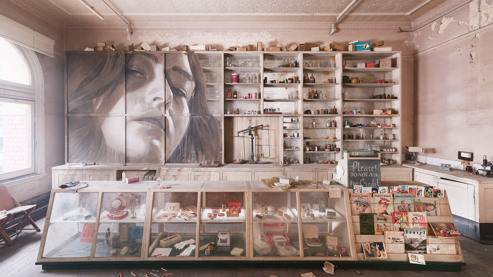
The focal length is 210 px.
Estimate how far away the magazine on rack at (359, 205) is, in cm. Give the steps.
Endpoints: (357, 193), (357, 215)
Physical size ~ 25.6 cm
Apparent size = 215 - 193 = 22 px
Depth = focal length * physical size / apparent size = 210 * 25.6 / 22 = 244.4 cm
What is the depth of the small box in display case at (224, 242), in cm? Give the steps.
Endpoints: (223, 231), (223, 251)
Physical size ~ 24.3 cm
Apparent size = 251 - 231 = 20 px
Depth = focal length * physical size / apparent size = 210 * 24.3 / 20 = 255.2 cm
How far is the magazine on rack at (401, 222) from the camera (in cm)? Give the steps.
Endpoints: (400, 212), (400, 231)
Physical size ~ 21.6 cm
Apparent size = 231 - 212 = 19 px
Depth = focal length * physical size / apparent size = 210 * 21.6 / 19 = 238.7 cm
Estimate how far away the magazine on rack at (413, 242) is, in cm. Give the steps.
Endpoints: (415, 228), (415, 253)
Physical size ~ 27.5 cm
Apparent size = 253 - 228 = 25 px
Depth = focal length * physical size / apparent size = 210 * 27.5 / 25 = 231.0 cm
